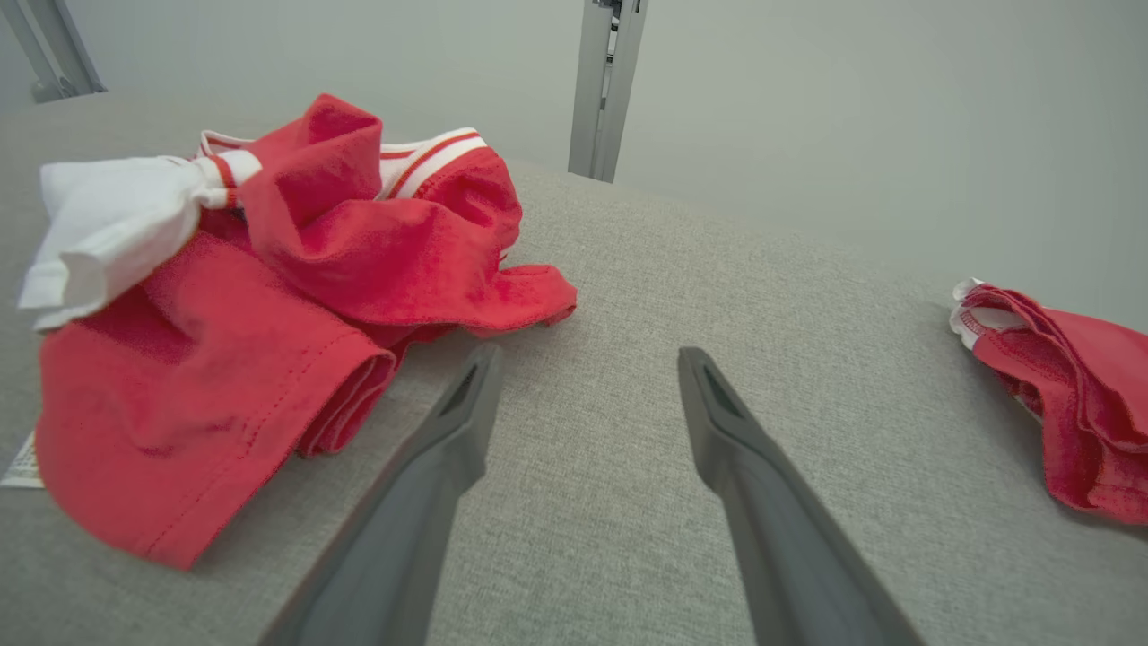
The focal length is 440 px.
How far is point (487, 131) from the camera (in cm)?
69.6
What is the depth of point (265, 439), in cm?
13.1
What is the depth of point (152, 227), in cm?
13.3
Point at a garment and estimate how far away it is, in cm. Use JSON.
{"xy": [225, 371], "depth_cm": 13.6}
